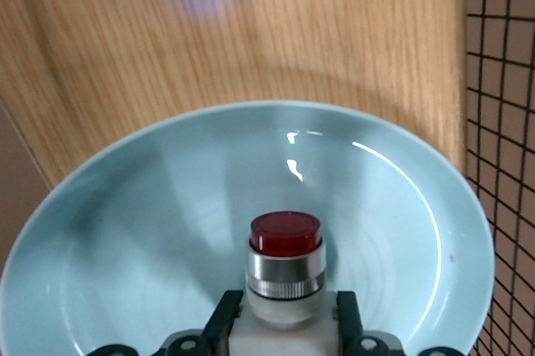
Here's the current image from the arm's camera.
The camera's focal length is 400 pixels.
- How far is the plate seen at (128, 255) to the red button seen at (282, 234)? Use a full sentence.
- The distance from the plate seen at (128, 255) to the red button seen at (282, 234) is 6.7cm.
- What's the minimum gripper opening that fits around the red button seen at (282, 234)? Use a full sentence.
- The physical width of the red button seen at (282, 234) comes out to 2.2cm.
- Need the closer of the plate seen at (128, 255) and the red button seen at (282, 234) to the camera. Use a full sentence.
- Between the red button seen at (282, 234) and the plate seen at (128, 255), the nearer to the camera turns out to be the red button.
